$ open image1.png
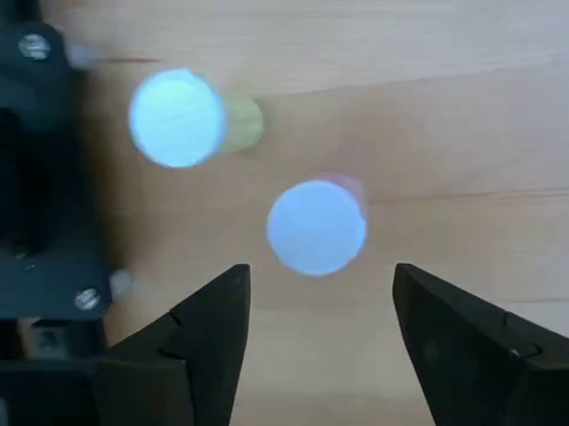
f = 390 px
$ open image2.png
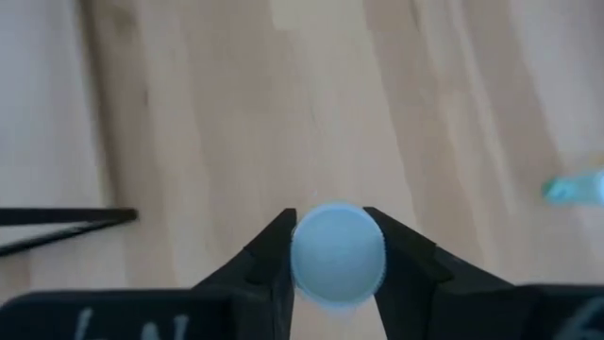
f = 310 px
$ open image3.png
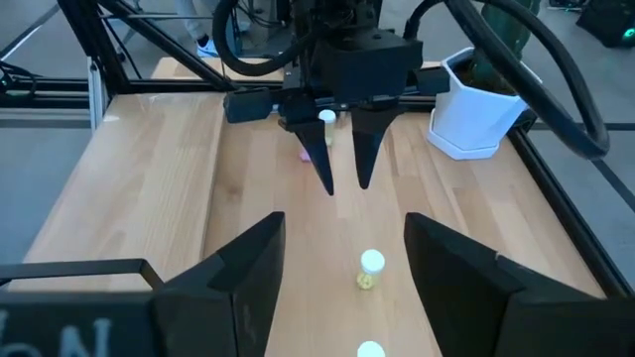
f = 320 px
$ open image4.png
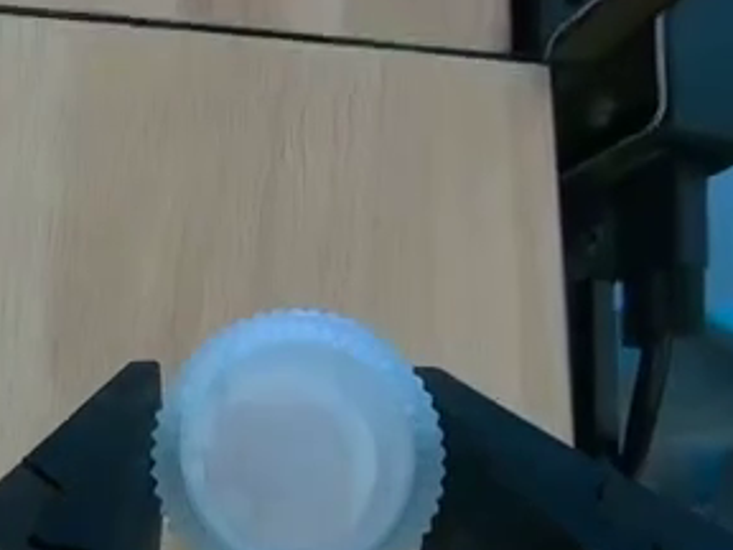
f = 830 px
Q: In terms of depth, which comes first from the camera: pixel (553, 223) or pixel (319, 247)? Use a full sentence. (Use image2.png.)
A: Looking at pixel (553, 223) and pixel (319, 247), the camera sits closer to pixel (319, 247).
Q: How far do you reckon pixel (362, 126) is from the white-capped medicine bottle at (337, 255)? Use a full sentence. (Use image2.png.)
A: distance from pixel (362, 126) to the white-capped medicine bottle at (337, 255) is roughly 24 centimetres
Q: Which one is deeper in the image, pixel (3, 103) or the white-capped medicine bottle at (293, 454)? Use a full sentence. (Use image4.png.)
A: For the white-capped medicine bottle at (293, 454) versus pixel (3, 103), the deeper object is pixel (3, 103).
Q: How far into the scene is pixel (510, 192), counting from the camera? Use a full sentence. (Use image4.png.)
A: Relative to the camera, pixel (510, 192) sits at a depth of 18 centimetres.
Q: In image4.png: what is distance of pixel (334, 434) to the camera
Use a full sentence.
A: The depth of pixel (334, 434) is 9 centimetres.
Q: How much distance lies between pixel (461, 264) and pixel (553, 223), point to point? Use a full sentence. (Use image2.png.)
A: The straight-line distance between pixel (461, 264) and pixel (553, 223) is 30 centimetres.
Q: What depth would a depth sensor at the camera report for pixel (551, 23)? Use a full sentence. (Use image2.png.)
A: Along the camera's viewing axis, pixel (551, 23) is 30 centimetres out.
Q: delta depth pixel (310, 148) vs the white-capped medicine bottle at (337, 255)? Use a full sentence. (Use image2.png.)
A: Behind the white-capped medicine bottle at (337, 255), at a greater camera distance, sits pixel (310, 148), by 22 centimetres.
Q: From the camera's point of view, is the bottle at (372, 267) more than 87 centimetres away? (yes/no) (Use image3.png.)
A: no
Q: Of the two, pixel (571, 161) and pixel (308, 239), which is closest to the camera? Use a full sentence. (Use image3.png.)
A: Out of pixel (571, 161) and pixel (308, 239), closest to the camera is pixel (308, 239).
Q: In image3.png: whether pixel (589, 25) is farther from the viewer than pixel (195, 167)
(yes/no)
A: yes
